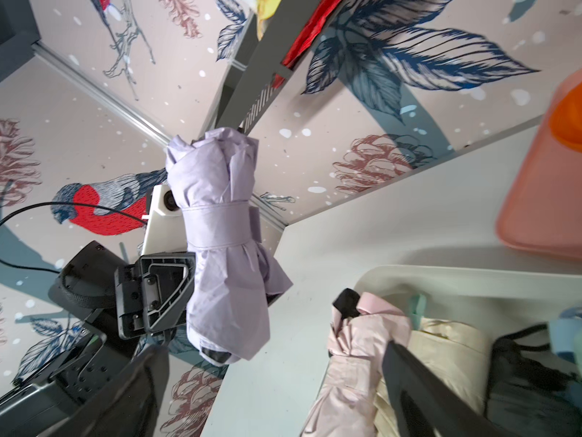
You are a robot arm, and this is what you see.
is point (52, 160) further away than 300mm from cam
yep
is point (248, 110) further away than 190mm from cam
yep
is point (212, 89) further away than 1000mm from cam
nope
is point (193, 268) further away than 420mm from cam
nope
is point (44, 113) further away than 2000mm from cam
nope
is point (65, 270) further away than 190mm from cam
yep
